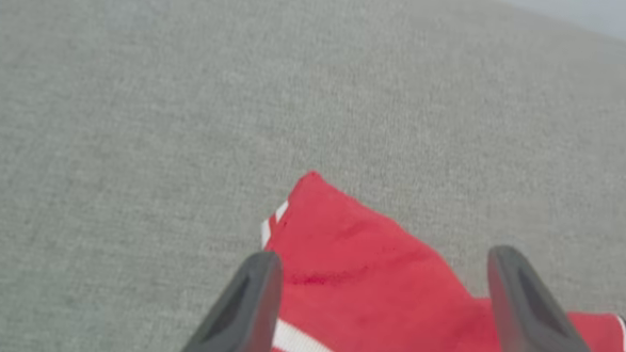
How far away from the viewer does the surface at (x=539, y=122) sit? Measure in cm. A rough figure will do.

I'd estimate 30 centimetres.

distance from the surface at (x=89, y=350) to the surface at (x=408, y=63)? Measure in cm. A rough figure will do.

I get 23 centimetres.

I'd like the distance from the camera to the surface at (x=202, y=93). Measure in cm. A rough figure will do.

The surface at (x=202, y=93) sits about 27 centimetres away.

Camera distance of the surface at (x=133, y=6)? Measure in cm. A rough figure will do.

It's about 32 centimetres away.

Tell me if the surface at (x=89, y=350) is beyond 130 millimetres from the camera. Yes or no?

yes

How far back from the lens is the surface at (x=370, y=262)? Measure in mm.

202 millimetres, roughly.

